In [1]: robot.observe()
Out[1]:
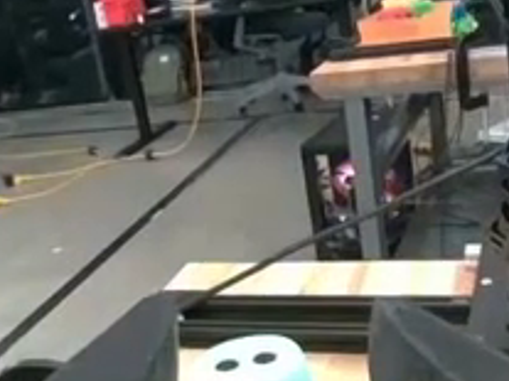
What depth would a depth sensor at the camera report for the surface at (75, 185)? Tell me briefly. Roughly 454 cm from the viewpoint.
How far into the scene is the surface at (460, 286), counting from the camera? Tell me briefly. Roughly 79 cm.
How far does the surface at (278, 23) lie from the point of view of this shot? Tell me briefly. Maybe 511 cm.
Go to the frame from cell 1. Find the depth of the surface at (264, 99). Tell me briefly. Close to 539 cm.
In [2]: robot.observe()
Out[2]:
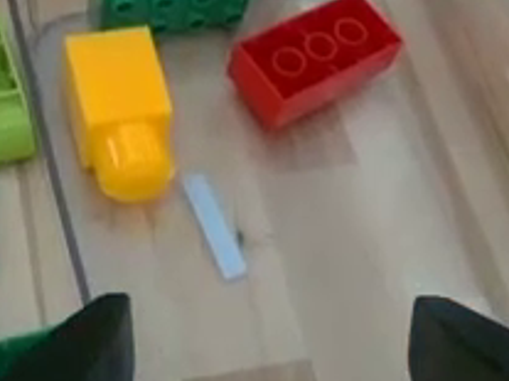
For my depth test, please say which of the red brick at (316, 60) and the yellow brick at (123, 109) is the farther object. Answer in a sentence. The red brick is further away.
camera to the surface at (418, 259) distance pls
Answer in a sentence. That's 31 cm.
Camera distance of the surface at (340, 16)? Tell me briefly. 33 cm.
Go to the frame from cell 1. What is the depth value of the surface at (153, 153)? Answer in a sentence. It's about 496 cm away.
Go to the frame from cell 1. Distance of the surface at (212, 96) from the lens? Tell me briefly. Depth: 545 cm.
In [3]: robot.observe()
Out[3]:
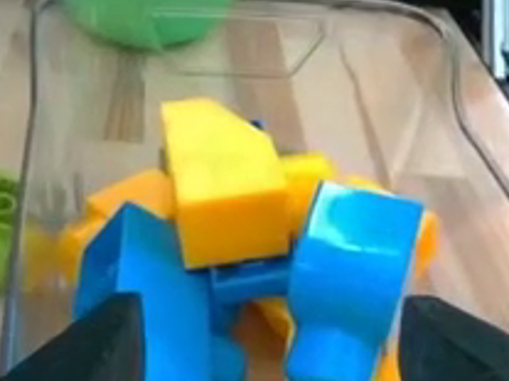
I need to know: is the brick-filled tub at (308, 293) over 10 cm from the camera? yes
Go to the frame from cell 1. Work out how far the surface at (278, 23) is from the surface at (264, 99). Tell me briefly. roughly 54 cm
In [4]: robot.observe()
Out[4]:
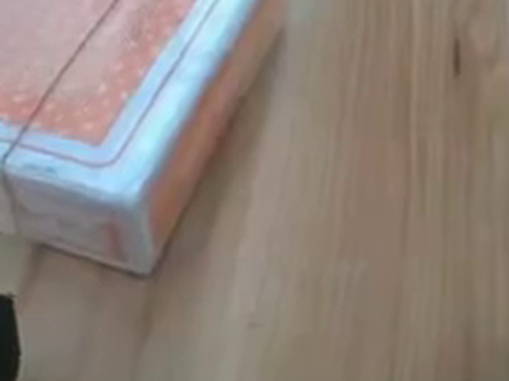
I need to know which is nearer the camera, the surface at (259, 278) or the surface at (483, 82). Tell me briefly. The surface at (259, 278), I think.
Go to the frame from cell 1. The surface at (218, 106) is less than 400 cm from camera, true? no
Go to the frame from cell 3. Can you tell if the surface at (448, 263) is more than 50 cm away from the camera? no
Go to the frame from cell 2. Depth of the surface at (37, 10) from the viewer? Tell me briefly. About 33 cm from the camera.
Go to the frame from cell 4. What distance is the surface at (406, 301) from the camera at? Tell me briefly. 11 cm.
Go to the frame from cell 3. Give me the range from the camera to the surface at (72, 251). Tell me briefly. Maybe 31 cm.
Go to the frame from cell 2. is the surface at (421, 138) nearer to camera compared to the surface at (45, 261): no
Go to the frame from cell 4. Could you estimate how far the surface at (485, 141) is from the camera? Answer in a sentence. That's 13 cm.
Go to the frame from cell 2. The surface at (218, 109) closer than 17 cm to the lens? no
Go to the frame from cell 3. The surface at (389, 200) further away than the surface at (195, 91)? no
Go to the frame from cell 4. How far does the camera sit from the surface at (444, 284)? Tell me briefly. Maybe 11 cm.
